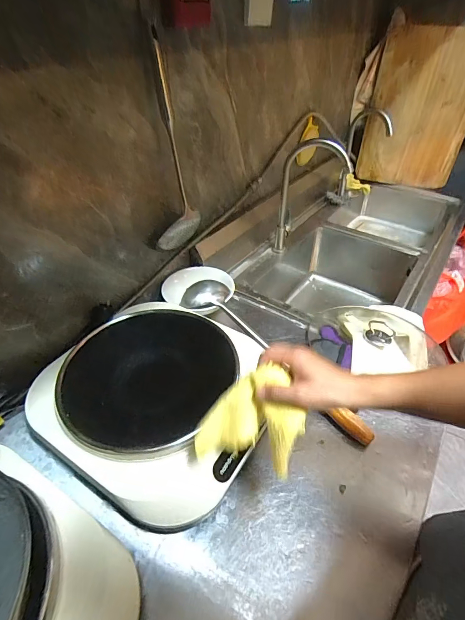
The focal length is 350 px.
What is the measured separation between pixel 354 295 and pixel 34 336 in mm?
895

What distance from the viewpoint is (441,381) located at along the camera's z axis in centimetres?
34.8

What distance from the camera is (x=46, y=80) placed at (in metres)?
0.42

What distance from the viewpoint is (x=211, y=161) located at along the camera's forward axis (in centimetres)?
72.1

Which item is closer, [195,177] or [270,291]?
[195,177]

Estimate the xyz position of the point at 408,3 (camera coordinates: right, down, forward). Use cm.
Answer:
(46.8, -81.7, 92.8)

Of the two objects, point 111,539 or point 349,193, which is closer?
point 111,539

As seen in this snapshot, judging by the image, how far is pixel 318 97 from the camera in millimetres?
1117

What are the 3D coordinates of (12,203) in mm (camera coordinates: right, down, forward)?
(-281, -136, 446)

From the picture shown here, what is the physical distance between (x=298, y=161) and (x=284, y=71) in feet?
0.74

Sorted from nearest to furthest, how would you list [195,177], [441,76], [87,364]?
[87,364], [195,177], [441,76]

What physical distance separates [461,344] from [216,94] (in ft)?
4.19

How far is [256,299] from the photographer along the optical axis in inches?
31.57

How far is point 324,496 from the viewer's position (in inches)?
18.37

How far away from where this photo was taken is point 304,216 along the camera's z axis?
3.789 ft

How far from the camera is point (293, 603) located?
0.39 metres

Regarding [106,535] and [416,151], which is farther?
[416,151]

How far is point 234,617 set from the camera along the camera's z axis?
38.2 centimetres

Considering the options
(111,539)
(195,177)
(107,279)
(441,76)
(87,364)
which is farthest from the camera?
(441,76)

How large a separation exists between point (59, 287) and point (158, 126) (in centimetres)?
31.5

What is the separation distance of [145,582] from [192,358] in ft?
1.01

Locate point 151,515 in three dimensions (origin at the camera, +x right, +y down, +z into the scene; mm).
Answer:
(-94, 240, 407)

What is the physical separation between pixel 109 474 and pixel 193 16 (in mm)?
658
